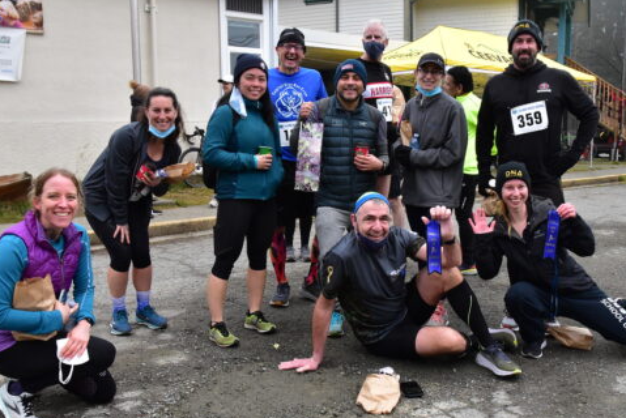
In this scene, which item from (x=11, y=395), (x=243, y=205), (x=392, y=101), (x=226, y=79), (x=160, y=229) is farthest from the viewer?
(x=226, y=79)

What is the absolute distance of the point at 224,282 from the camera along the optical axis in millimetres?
4223

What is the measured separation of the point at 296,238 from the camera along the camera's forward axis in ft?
26.2

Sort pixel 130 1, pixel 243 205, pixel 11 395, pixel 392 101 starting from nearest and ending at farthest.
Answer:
pixel 11 395 < pixel 243 205 < pixel 392 101 < pixel 130 1

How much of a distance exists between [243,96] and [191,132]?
8808 millimetres

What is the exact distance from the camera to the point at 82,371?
10.3ft

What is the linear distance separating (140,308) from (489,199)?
8.71ft

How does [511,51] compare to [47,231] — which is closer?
[47,231]

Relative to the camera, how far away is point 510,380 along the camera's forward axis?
138 inches

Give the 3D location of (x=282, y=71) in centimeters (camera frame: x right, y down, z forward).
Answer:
(-23, -106, 479)

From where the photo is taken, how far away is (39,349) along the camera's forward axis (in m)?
3.08

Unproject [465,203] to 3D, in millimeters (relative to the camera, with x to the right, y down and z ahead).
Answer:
(1451, -56, 5795)

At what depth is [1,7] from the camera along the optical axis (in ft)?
33.5

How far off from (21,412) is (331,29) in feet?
65.4

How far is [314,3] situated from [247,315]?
62.4ft

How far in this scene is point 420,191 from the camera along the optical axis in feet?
15.4

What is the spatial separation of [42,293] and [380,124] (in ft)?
8.17

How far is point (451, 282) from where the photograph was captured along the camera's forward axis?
3.62 meters

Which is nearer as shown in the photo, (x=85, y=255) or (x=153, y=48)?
(x=85, y=255)

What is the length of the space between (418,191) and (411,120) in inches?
22.1

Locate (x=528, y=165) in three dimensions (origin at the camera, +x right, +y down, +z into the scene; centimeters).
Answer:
(154, -31, 434)

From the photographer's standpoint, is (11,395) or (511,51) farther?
(511,51)

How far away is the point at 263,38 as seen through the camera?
1358 centimetres
